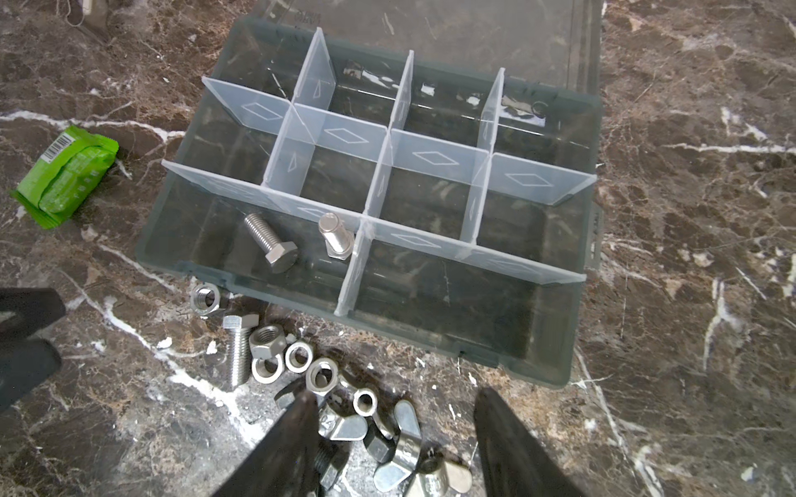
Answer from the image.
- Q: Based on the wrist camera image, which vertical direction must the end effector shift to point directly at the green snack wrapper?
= up
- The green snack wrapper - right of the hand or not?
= no
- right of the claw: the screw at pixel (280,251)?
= no
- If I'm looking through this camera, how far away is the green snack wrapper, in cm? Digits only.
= 24
